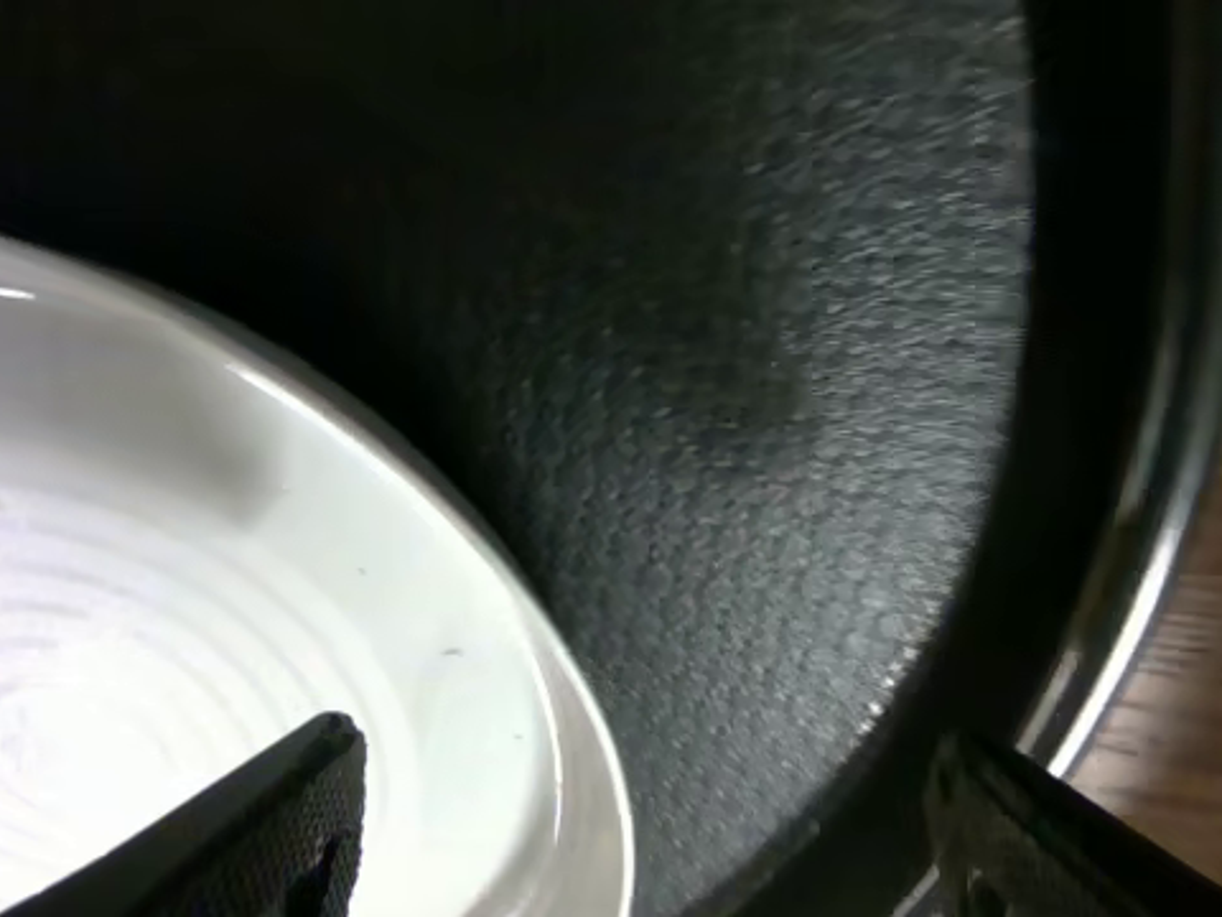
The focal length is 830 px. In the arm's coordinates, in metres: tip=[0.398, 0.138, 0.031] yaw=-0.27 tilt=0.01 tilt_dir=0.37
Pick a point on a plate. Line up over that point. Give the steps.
Plate: at (90, 561)
Going straight down, the gripper lands at: (640, 588)
Error right in the image ≈ -0.079 m
Error up in the image ≈ 0.008 m
Image right, in the arm's axes = (cos(yaw), sin(yaw)) = (cos(-0.27), sin(-0.27)) = (0.964, -0.267)
Image up, in the arm's axes = (-sin(yaw), cos(yaw)) = (0.267, 0.964)
Move = error right * image right + error up * image up = -0.079 * (0.964, -0.267) + 0.008 * (0.267, 0.964) = (-0.074, 0.029) m
Target = tip + move = (0.398, 0.138) + (-0.074, 0.029) = (0.324, 0.167) m
Length of the move = sqrt((-0.074)^2 + 0.029^2) = 0.079 m
Already lined up (within 0.02 m)? 0.079 >= 0.02, so no
